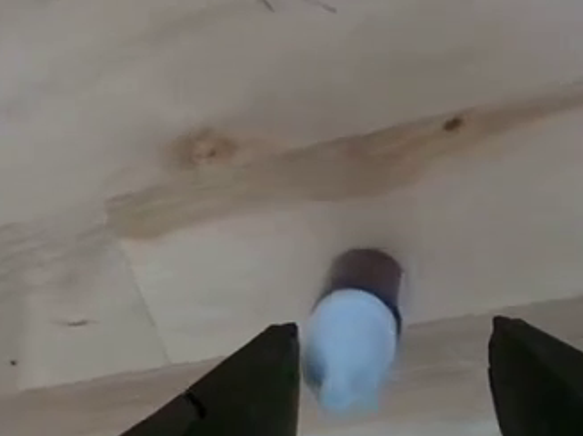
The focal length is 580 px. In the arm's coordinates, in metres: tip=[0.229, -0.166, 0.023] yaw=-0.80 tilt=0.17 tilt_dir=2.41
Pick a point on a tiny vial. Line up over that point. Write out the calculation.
Tiny vial: pixel (355, 331)
Spot straight below the gripper: (389, 334)
Error right in the image ≈ -0.005 m
Error up in the image ≈ 0.005 m
Image right, in the arm's axes = (cos(yaw), sin(yaw)) = (cos(-0.80), sin(-0.80)) = (0.697, -0.717)
Image up, in the arm's axes = (-sin(yaw), cos(yaw)) = (0.717, 0.697)
Move = error right × image right + error up × image up = -0.005 × (0.697, -0.717) + 0.005 × (0.717, 0.697) = (0.000, 0.007) m
Target = tip + move = (0.229, -0.166) + (0.000, 0.007) = (0.229, -0.159) m
Length of the move = √(0.000² + 0.007²) = 0.007 m
Lined up to begin with (within 0.02 m)? 0.007 < 0.02, so yes
